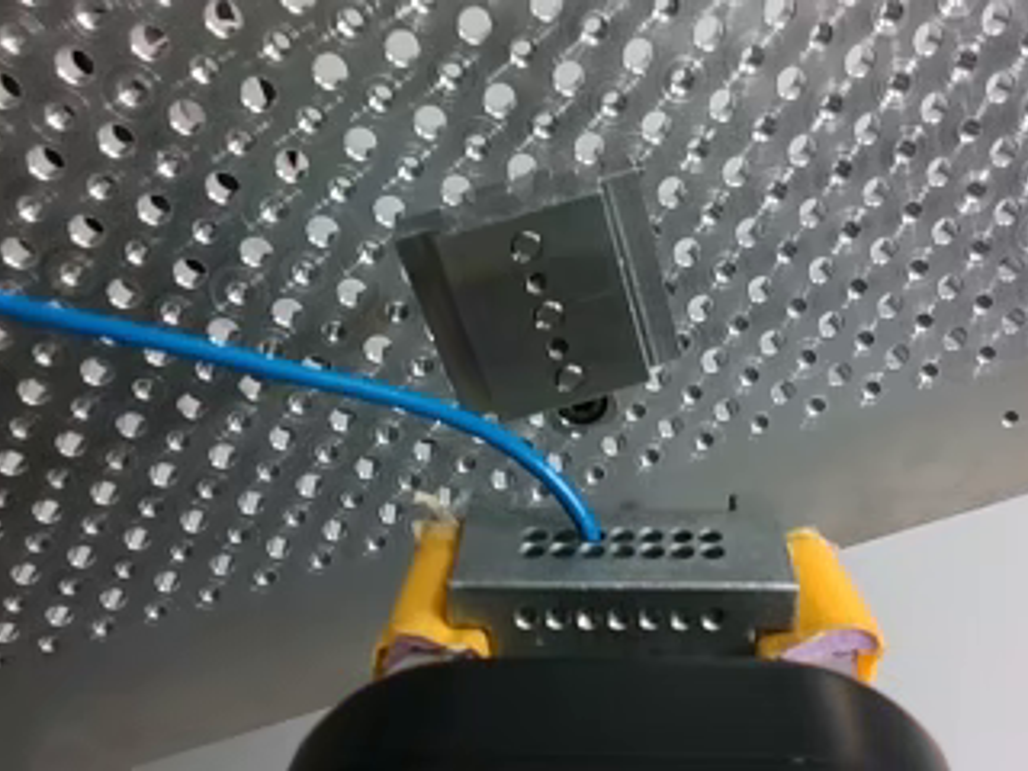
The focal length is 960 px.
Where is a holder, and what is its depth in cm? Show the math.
Position in the image: (541, 297)
Opposite edges: (437, 336), (659, 271)
Apparent span = √((659 − 437)² + (336 − 271)²) = 231 px
Real span ≈ 4.3 cm
Depth = focal length × real span / apparent span = 960 × 4.3 / 231 = 17.9 cm
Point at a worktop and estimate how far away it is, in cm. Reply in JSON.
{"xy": [926, 210], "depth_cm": 30.0}
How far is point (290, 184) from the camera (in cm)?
27.1
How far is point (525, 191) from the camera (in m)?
0.174
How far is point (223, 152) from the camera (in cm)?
26.4
